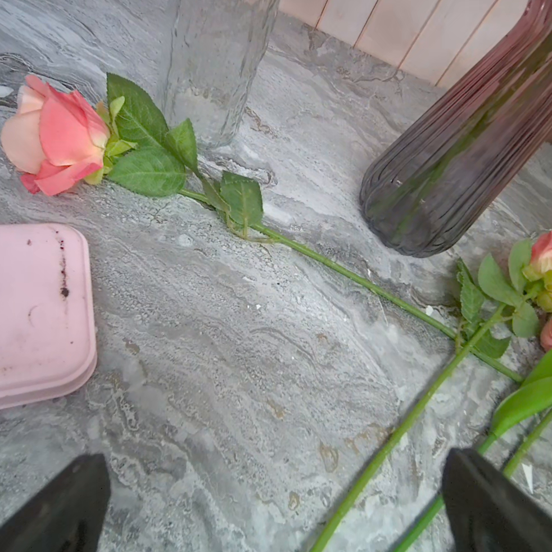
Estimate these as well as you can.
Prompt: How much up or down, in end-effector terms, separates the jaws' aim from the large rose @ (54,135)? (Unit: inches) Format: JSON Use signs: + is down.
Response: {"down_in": -1.7}

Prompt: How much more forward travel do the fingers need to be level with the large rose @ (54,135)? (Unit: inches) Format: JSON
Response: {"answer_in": 6.8}

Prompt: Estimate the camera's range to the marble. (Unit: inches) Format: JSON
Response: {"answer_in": 9.7}

